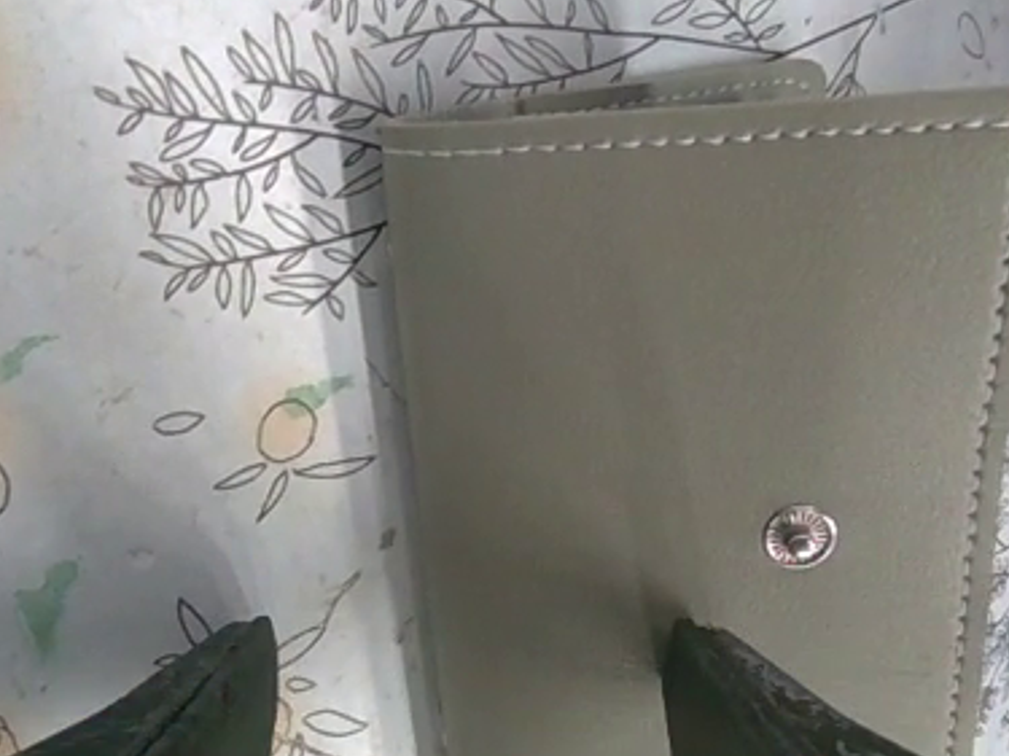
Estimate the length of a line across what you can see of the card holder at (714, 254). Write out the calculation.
True size ~ 7.4 cm
Edge pixels: (414, 487), (1004, 439)
Size in pixels = sqrt((1004 - 414)**2 + (487 - 439)**2) = 592 px
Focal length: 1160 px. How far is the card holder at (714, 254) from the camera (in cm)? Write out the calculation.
Distance from the camera = focal length * true size / size in pixels = 1160 * 7.4 / 592 = 14.5 cm
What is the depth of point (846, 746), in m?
0.099
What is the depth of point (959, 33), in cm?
20.8
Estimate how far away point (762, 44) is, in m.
0.179
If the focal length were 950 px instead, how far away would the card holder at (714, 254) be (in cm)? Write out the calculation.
Distance from the camera = focal length * true size / size in pixels = 950 * 7.4 / 592 = 11.9 cm
